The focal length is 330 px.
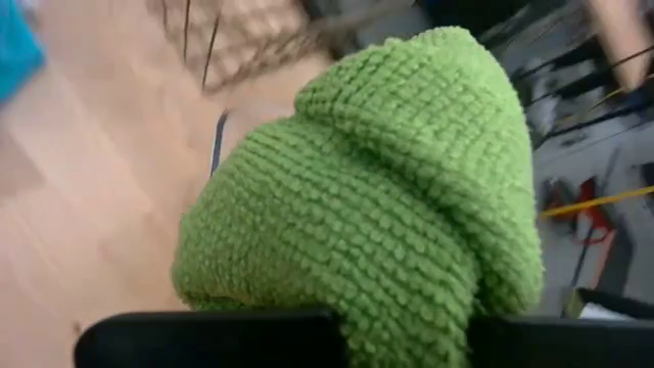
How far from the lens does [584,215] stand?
120.60 inches

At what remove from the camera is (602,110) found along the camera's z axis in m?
2.872

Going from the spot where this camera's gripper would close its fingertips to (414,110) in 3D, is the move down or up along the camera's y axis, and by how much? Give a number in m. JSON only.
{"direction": "up", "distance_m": 0.033}

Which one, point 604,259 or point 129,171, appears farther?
point 604,259

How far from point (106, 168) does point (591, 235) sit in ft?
12.946

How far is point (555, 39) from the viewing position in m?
2.353

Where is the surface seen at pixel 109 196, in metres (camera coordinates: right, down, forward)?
(-0.158, 0.008, 0.235)

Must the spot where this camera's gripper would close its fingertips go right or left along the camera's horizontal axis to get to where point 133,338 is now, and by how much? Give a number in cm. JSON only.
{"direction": "left", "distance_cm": 3.2}

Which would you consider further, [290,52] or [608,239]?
[608,239]

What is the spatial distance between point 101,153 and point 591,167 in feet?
13.058

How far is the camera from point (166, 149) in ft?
0.870

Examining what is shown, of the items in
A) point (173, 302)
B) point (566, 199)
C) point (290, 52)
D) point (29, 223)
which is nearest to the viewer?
point (29, 223)

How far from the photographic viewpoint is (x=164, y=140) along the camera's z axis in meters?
0.266

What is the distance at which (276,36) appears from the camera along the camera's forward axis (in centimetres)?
35.6

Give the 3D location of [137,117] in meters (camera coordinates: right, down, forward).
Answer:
(-0.151, -0.054, 0.258)

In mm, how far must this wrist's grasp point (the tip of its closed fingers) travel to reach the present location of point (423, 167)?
56

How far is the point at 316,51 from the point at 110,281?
300mm

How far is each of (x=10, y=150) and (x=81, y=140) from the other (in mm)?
37

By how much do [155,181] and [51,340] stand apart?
11.8 cm

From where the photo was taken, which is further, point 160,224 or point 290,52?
point 290,52

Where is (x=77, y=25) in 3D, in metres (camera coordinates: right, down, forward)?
(-0.192, -0.122, 0.249)

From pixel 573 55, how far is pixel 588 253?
1.780m

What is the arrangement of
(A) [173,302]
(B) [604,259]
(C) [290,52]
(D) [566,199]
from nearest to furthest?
(A) [173,302] → (C) [290,52] → (D) [566,199] → (B) [604,259]

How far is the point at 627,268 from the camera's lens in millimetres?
3296

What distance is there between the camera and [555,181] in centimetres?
273.2

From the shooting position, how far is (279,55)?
0.352 m

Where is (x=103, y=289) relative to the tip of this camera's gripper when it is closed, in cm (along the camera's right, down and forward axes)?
(-16.3, 5.2, 11.2)
